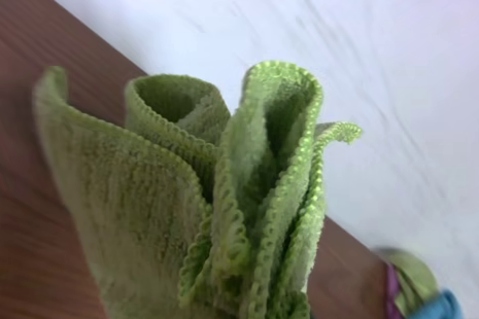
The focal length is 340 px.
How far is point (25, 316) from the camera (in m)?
0.197
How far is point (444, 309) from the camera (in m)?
0.605
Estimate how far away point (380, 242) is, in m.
0.668
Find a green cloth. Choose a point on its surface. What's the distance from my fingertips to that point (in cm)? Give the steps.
Where the fingertips would meet: at (261, 304), depth ≈ 9.5 cm
Green cloth: at (419, 287), depth ≈ 63.1 cm
Forward = object depth − fingertip depth = 63.1 − 9.5 = 53.6 cm
Right of the fingertips ≈ 29.4 cm
Down from the fingertips ≈ 15.9 cm
Distance = √(forward² + right² + down²) = √(53.6² + 29.4² + 15.9²) = 63.2 cm
